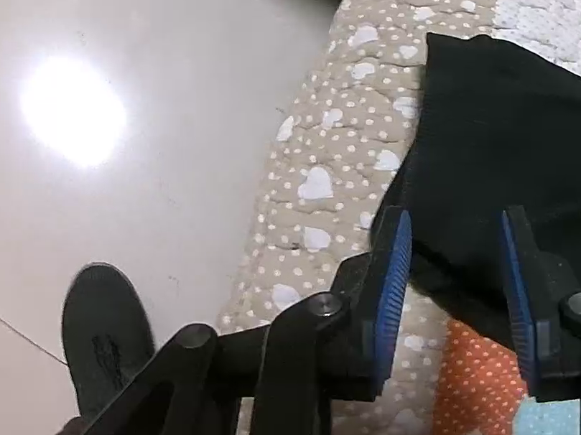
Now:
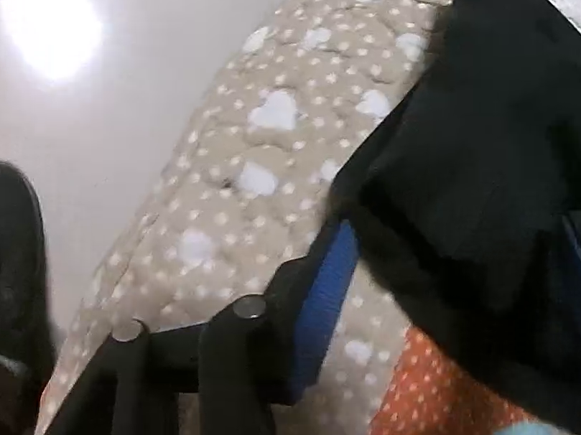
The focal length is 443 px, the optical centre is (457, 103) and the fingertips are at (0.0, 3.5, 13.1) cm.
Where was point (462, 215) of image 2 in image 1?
[466, 234]
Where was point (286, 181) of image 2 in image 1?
[337, 234]
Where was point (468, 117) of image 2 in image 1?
[453, 162]
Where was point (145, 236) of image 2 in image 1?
[245, 297]
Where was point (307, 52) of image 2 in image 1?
[328, 131]
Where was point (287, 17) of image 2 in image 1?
[305, 104]
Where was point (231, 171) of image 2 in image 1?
[296, 236]
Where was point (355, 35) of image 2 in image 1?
[360, 109]
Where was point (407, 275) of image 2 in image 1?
[436, 282]
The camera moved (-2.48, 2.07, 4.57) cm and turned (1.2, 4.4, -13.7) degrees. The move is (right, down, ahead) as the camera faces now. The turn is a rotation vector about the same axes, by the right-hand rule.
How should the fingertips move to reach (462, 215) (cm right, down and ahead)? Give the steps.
Match in image 1: (466, 234)
Lens distortion: small
Without the rotation = (466, 234) rotated by (-1.2, -4.4, 13.7) degrees = (399, 239)
Parallax in x = 399 - 462 = -63 px
Pixels from centre = 399 - 457 = -58 px
Depth = (focal length * move right - pixels from centre * move ahead) / parallax = (443 * (-2.48) - (-58) * 4.57) / (-63) = (-1098.64 - (-265.06)) / (-63) = -833.58 / (-63) = 13.2 cm
Right of the camera = (x - centre x) * depth / focal length = (462 - 457) * 13.2 / 443 = 0.1 cm
Down from the camera = (y - centre y) * depth / focal length = (215 - 103) * 13.2 / 443 = 3.3 cm
Offset = (right, down, depth) - fingertips = (0.1, 3.3, 13.2) - (0.0, 3.5, 13.1) = (0.1, -0.2, 0.1) cm
Between the fingers? yes
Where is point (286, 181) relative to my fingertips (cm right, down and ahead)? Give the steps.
Match in image 1: (337, 234)
Lens distortion: too large to triangulate
Depth: about 13.4 cm
Right of the camera: about -5.5 cm
Down from the camera: about 2.5 cm
Offset = (right, down, depth) - fingertips = (-5.5, 2.5, 13.4) - (0.0, 3.5, 13.1) = (-5.5, -1.0, 0.3) cm
Between the fingers? no
